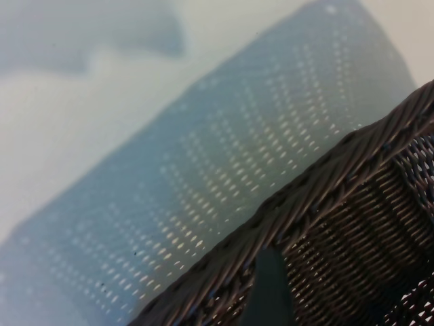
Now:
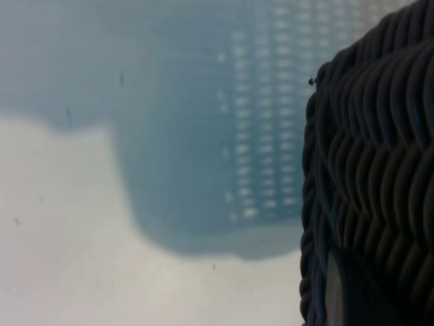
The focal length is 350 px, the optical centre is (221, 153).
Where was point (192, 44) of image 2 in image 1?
[149, 254]
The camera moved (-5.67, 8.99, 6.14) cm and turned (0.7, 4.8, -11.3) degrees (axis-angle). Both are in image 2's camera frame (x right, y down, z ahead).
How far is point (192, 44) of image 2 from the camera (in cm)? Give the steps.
Same point in image 1: (149, 254)
Lens distortion: small
With the camera's turn undone = (149, 254) rotated by (-0.7, -4.8, 11.3) degrees = (98, 242)
Shift in y = 242 − 44 = 198 px
Pixels from centre = 242 − 153 = 89 px
Depth = (focal length × move down − pixels from centre × move ahead) / shift = (350 × 8.99 − 89 × 6.14) / 198 = (3146.5 − 546.46) / 198 = 2600.04 / 198 = 13.1 cm
